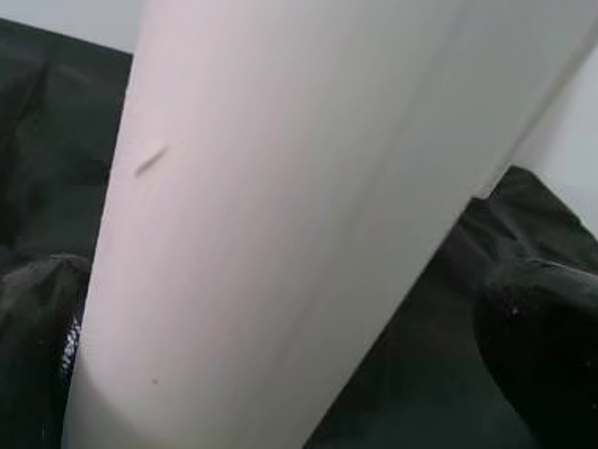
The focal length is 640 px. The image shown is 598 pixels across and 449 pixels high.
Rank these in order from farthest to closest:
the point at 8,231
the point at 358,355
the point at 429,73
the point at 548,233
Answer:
the point at 548,233 → the point at 8,231 → the point at 358,355 → the point at 429,73

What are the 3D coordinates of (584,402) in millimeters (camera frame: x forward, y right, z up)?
(76, 33, -21)

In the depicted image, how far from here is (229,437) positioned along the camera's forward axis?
74 millimetres

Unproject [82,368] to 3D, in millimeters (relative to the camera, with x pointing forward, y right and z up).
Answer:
(73, -26, -17)

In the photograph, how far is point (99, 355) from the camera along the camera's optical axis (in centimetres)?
7.0

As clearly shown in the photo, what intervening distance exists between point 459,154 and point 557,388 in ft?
0.13

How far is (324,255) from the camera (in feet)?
0.20

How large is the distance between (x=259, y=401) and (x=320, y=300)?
1.5cm

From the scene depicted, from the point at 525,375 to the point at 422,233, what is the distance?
36mm

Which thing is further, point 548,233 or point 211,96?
point 548,233

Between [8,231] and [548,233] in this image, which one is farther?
[548,233]

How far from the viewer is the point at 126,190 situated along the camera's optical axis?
0.207 feet

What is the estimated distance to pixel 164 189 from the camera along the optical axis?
60 mm

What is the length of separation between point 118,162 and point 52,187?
1.168 ft

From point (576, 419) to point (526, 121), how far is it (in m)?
0.04

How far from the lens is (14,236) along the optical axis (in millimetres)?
343

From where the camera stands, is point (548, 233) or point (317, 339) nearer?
point (317, 339)

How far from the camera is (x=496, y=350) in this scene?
9.6cm

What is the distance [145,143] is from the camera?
0.06 metres

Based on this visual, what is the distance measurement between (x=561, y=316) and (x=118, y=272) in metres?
0.05

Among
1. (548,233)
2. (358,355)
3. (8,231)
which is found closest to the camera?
(358,355)

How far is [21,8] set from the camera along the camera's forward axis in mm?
522

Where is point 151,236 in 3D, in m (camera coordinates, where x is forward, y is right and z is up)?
(0.062, -0.015, -0.001)
